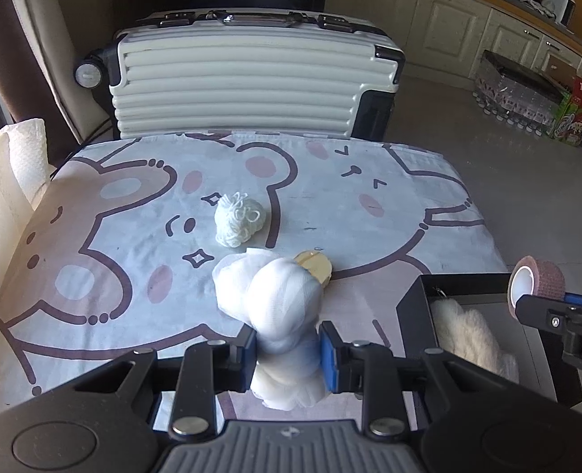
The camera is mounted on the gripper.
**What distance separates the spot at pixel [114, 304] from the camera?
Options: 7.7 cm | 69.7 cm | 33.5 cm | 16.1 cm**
33.5 cm

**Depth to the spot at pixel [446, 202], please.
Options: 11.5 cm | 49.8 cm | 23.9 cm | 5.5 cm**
49.8 cm

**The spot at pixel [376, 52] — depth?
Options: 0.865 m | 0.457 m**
0.457 m

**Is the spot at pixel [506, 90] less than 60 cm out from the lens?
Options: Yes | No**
No

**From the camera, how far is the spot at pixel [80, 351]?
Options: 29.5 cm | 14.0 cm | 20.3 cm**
29.5 cm

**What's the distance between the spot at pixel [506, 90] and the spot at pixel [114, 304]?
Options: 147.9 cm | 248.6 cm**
147.9 cm

